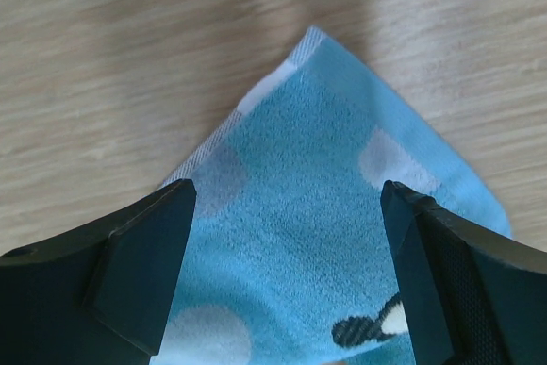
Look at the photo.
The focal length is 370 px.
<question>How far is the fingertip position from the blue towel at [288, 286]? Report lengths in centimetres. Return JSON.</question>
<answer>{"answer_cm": 5.9}</answer>
